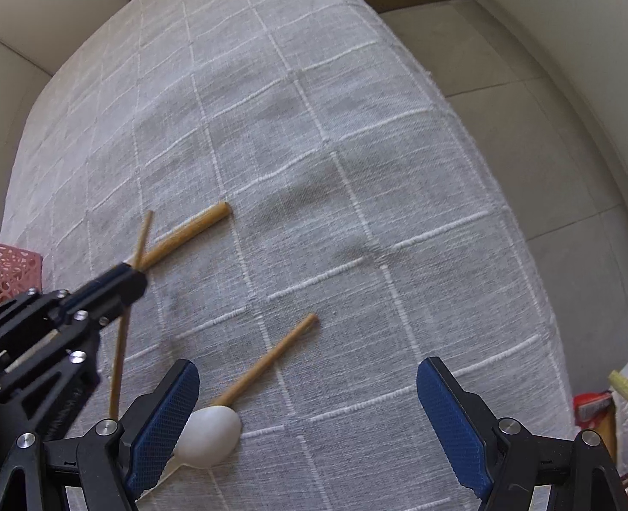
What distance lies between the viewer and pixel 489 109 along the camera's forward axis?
470 mm

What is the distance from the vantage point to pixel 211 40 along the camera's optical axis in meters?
0.239

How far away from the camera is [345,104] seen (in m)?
0.178

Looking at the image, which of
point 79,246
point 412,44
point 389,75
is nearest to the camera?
point 389,75

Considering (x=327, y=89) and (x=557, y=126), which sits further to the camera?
(x=557, y=126)

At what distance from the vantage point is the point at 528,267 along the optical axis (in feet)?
0.453

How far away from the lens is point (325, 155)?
0.570 feet

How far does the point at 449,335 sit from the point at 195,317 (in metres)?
0.143

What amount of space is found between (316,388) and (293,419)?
2.2 cm

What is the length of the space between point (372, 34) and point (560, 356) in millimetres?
236

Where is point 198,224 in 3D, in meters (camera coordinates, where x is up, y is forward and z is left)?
(0.020, 0.189, 0.072)

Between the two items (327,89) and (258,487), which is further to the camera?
(327,89)

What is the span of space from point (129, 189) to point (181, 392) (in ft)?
0.675

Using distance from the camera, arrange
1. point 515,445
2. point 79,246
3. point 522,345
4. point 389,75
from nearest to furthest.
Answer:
point 515,445, point 522,345, point 389,75, point 79,246

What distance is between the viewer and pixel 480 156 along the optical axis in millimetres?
160

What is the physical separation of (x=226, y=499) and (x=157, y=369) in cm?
9.7

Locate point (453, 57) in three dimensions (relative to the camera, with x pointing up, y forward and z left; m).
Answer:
(0.407, 0.511, -0.283)

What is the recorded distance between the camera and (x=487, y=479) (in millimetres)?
44

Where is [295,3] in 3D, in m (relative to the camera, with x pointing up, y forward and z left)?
(0.228, 0.220, 0.015)

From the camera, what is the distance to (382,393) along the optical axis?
0.467ft

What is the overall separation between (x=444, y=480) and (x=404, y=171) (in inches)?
6.41

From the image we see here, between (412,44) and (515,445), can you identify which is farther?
(412,44)

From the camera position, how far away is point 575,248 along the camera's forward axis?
385 millimetres
